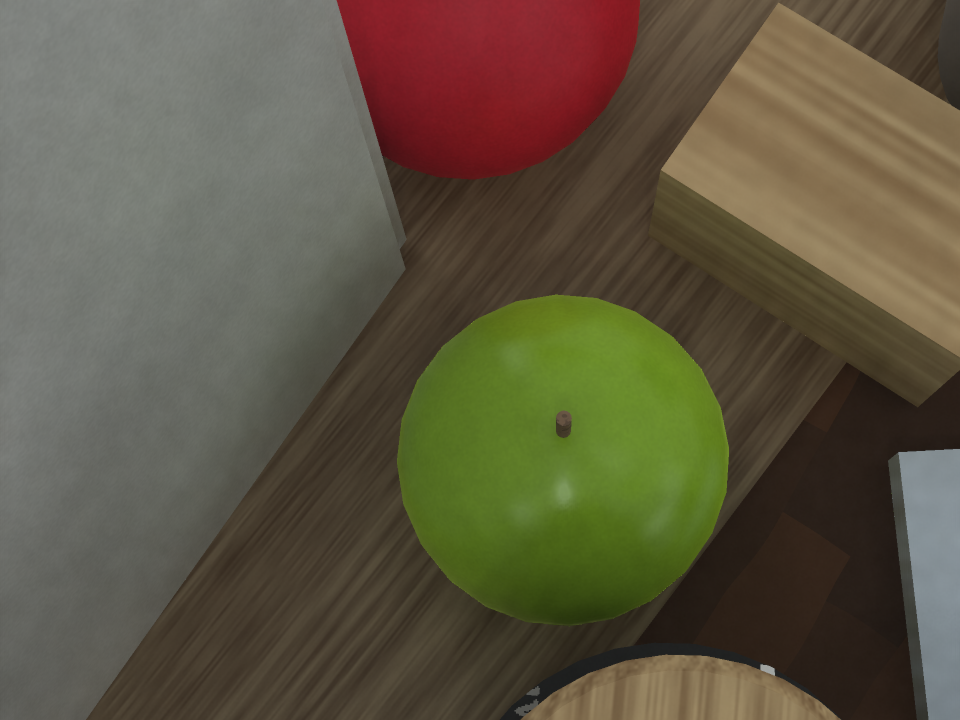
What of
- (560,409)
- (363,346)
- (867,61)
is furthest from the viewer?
(363,346)

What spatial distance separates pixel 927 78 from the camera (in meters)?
0.33

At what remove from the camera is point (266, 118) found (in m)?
0.21

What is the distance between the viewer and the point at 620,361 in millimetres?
262

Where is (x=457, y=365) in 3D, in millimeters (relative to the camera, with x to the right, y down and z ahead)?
(-4, 1, 269)

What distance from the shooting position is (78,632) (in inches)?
10.53

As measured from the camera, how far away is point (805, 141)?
28.4 centimetres

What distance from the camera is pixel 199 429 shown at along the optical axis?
262 mm

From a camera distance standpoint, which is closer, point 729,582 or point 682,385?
point 682,385

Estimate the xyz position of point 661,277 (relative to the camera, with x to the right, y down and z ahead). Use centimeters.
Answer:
(3.7, -1.7, 31.9)

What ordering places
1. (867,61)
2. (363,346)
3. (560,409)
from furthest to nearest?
(363,346), (867,61), (560,409)

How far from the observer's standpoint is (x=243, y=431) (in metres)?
0.29

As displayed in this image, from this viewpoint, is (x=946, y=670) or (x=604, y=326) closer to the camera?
(x=604, y=326)

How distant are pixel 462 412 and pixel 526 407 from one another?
11 mm

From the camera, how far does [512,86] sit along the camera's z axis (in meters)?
0.27

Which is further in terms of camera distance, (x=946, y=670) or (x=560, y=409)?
(x=946, y=670)

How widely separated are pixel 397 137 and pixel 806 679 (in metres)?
0.13

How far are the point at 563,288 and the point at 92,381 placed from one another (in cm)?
13.2

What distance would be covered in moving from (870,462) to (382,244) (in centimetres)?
10.7

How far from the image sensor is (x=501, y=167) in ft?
0.96

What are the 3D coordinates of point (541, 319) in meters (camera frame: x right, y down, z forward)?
(0.011, -0.007, 0.269)

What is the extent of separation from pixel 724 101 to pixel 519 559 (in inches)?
3.69

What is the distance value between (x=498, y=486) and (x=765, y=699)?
7.9 centimetres
